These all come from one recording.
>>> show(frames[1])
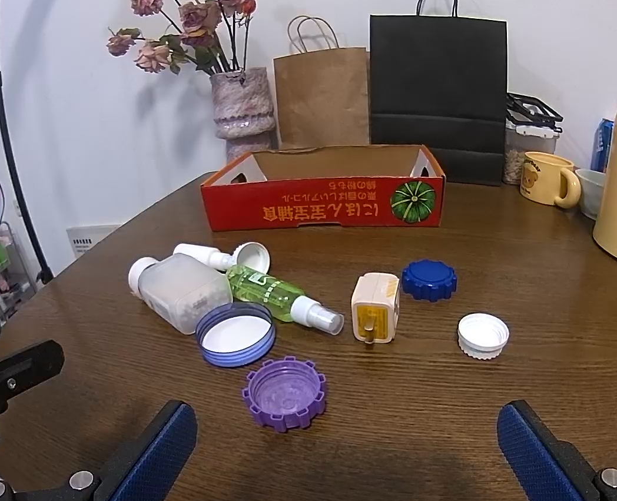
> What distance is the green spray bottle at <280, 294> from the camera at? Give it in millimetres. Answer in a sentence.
Measured from the camera, the green spray bottle at <280, 294> is 297 mm away.
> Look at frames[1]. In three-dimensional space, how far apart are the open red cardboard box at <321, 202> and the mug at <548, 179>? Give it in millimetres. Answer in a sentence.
A straight line from the open red cardboard box at <321, 202> to the mug at <548, 179> would be 381 mm long.
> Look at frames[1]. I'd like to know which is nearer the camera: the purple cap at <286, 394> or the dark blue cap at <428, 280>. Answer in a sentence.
Of the purple cap at <286, 394> and the dark blue cap at <428, 280>, the one in front from the camera's view is the purple cap.
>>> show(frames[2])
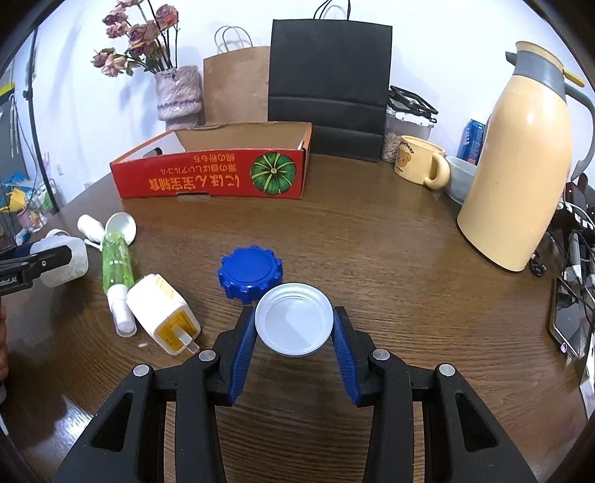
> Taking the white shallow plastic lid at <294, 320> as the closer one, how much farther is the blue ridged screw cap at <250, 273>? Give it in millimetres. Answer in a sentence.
Depth-wise, the blue ridged screw cap at <250, 273> exceeds the white shallow plastic lid at <294, 320> by 60 mm.
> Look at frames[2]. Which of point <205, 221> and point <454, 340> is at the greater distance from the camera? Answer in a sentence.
Of point <205, 221> and point <454, 340>, the one sitting further away is point <205, 221>.
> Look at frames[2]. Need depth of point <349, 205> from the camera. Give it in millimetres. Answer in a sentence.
Along the camera's viewing axis, point <349, 205> is 291 mm out.
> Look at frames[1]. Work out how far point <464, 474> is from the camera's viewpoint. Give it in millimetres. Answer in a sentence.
The distance between the camera and point <464, 474> comes out to 160 mm.
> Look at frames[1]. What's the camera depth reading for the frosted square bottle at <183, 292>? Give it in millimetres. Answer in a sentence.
From where the picture was taken, the frosted square bottle at <183, 292> is about 303 mm away.
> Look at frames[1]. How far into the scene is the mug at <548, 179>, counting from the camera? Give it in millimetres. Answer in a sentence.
The mug at <548, 179> is at a depth of 496 mm.
